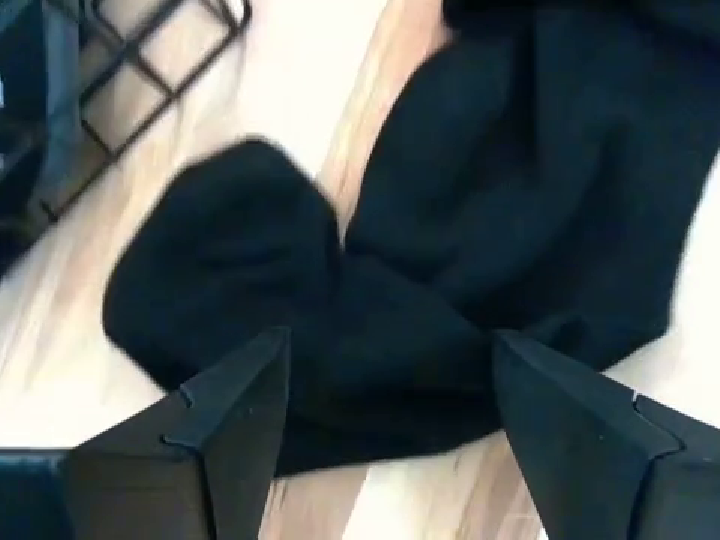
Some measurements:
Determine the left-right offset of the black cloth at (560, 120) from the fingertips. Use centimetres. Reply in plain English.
In the left-right direction, the black cloth at (560, 120) is displaced from the claw by 4.5 cm right.
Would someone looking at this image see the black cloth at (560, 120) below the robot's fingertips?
No.
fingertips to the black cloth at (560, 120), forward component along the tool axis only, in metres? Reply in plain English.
The approach-axis offset between the TCP and the black cloth at (560, 120) is 0.035 m.
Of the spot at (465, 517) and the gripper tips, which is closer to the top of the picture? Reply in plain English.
The gripper tips are nearer the top of the picture than the spot at (465, 517).
